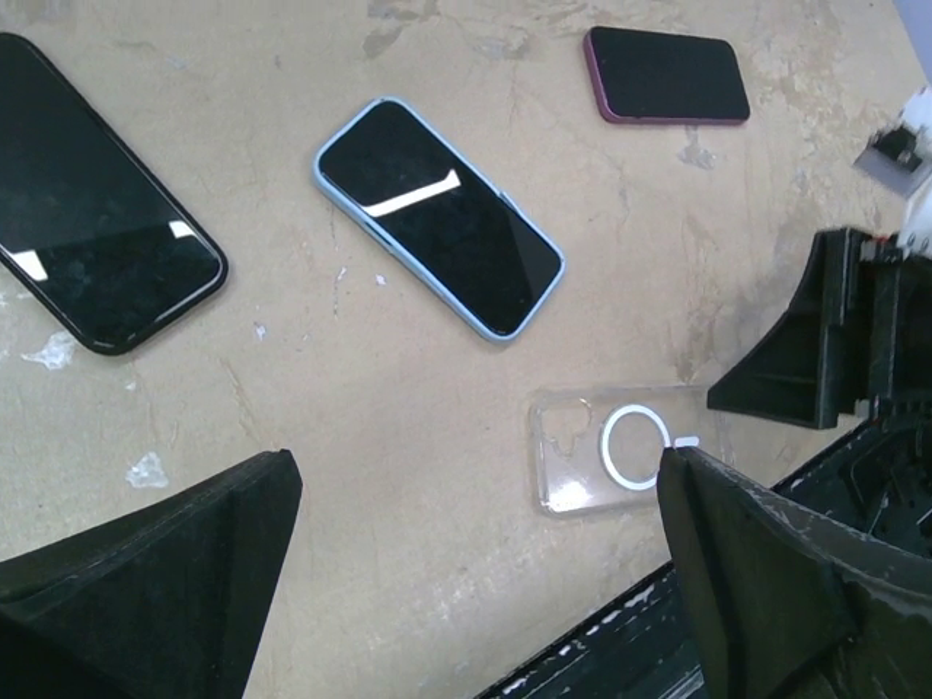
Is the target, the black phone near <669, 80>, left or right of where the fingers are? With the gripper as reference, the black phone near <669, 80> sits to the right.
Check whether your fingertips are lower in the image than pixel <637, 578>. No.
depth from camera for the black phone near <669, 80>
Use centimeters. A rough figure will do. Relative to the camera, the black phone near <669, 80> sits at a depth of 47 cm.
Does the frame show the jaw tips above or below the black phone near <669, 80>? The jaw tips appear below the black phone near <669, 80> in the frame.
